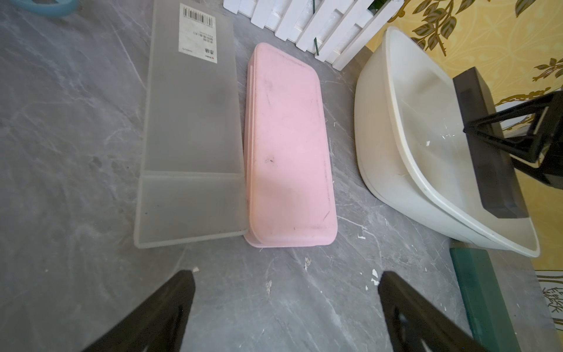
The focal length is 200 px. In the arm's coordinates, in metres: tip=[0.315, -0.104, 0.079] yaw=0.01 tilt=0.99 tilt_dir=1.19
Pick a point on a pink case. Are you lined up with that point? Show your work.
Pink case: at (292, 208)
Spot straight below the gripper: (235, 274)
Offset right in the picture ≈ 0.035 m
Offset up in the picture ≈ 0.048 m
Picture right, in the arm's axes = (cos(yaw), sin(yaw)) = (cos(0.01), sin(0.01)) = (1.000, 0.010)
Picture up, in the arm's axes = (-sin(yaw), cos(yaw)) = (-0.010, 1.000)
Move = offset right × picture right + offset up × picture up = 0.035 × (1.000, 0.010) + 0.048 × (-0.010, 1.000) = (0.035, 0.048) m
Target = tip + move = (0.315, -0.104) + (0.035, 0.048) = (0.350, -0.056) m
Distance to move = √(0.035² + 0.048²) = 0.059 m
Lined up (within 0.02 m)? 0.059 ≥ 0.02, so no
